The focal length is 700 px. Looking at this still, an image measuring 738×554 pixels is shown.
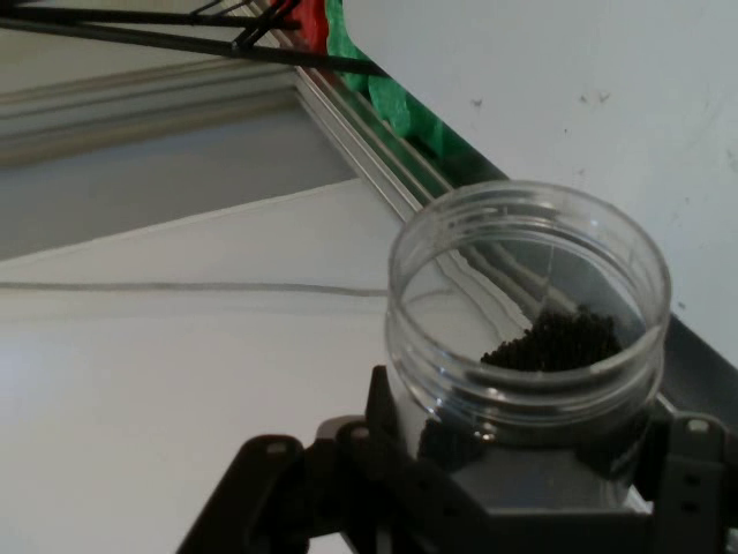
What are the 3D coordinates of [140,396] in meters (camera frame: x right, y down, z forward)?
(-0.213, 0.111, 0.653)

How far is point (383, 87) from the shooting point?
0.86 meters

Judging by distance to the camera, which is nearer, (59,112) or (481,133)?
(481,133)

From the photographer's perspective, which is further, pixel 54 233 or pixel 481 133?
pixel 54 233

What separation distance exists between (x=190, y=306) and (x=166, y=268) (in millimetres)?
73

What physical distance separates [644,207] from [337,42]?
655 millimetres

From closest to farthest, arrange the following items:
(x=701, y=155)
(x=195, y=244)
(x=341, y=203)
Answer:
(x=701, y=155) < (x=195, y=244) < (x=341, y=203)

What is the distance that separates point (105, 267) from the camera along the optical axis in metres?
0.79

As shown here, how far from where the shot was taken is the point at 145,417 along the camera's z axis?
24.97 inches

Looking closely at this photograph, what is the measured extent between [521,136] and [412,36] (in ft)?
0.60

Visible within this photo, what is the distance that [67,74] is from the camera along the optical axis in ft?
3.42

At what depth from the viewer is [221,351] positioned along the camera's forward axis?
2.283ft

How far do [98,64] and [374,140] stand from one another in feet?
1.60

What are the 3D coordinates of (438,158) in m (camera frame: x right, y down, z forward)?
(0.085, -0.145, 0.854)

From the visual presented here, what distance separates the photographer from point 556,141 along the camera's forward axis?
1.562 ft

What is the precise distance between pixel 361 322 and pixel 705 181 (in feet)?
1.36

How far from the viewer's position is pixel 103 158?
963 mm

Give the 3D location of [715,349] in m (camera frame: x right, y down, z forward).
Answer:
(0.191, 0.040, 0.387)

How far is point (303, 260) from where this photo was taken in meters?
0.81

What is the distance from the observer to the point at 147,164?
37.69 inches

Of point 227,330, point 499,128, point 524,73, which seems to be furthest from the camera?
point 227,330

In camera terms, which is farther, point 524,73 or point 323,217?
point 323,217

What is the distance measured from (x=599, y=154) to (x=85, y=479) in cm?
47.5
